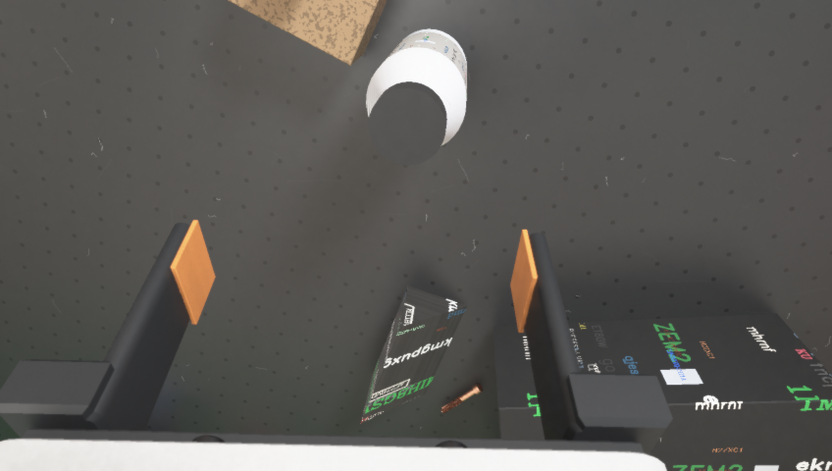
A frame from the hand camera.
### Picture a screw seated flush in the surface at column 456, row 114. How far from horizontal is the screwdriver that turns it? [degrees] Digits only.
20

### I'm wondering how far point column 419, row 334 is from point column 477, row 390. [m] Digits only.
0.085

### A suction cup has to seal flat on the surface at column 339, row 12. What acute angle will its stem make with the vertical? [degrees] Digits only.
0

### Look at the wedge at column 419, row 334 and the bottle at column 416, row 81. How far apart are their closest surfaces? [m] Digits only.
0.130

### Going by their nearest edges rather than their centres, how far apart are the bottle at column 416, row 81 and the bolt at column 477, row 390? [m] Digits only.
0.217

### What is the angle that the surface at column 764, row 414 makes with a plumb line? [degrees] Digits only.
90

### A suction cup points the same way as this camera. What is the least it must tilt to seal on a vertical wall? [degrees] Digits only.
63

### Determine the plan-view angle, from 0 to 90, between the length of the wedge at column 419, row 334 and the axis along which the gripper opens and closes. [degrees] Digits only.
73

